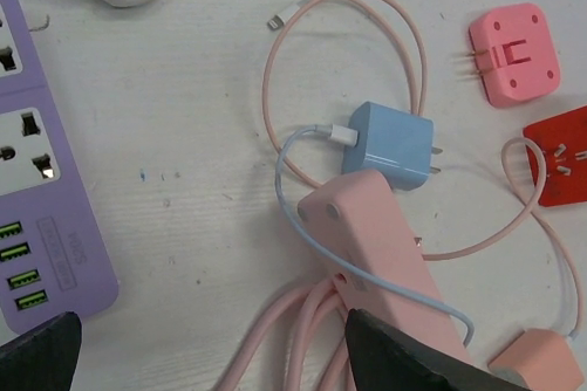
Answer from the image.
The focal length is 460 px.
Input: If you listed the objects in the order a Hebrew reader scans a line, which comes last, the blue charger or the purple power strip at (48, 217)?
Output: The purple power strip
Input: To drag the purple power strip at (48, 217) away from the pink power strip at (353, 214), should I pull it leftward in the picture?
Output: Yes
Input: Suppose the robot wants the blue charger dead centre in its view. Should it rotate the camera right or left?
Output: Right
